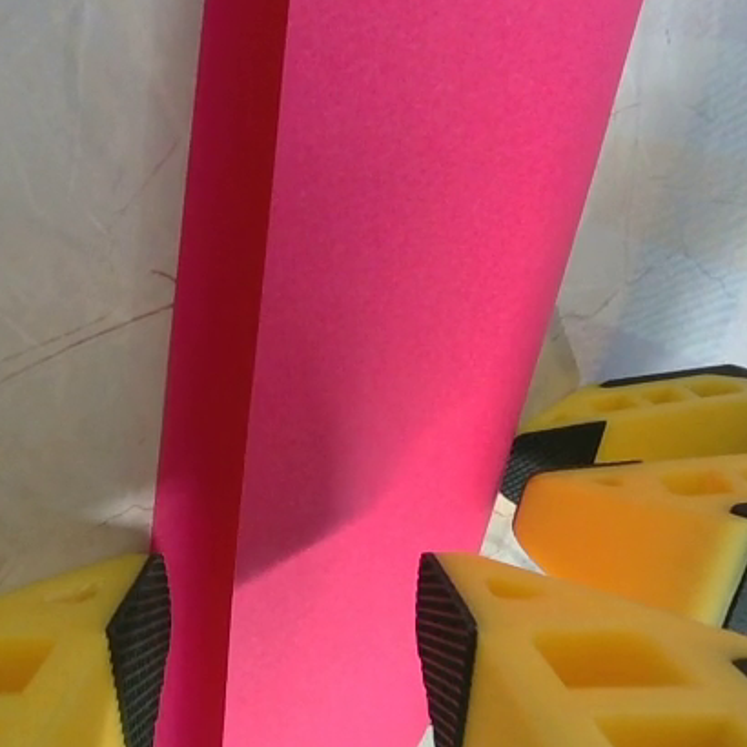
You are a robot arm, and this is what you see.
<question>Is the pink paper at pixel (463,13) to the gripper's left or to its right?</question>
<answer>Right</answer>
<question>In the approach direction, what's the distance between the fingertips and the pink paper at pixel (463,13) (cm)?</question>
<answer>Approx. 2.5 cm</answer>
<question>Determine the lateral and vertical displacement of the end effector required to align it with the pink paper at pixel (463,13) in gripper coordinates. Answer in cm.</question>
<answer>2.1 cm to the right, 6.8 cm up</answer>
